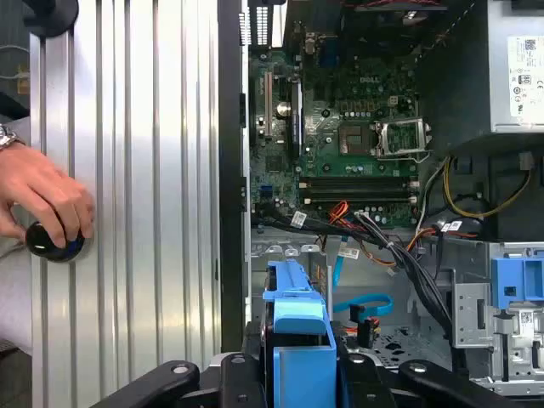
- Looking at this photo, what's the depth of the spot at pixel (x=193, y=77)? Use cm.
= 48.4
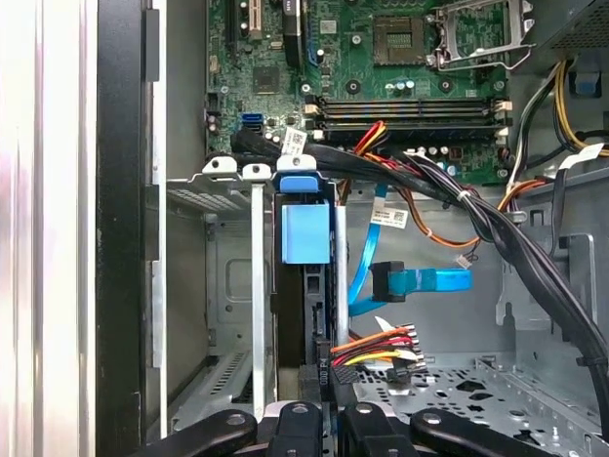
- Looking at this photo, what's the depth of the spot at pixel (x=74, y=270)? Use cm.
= 33.5
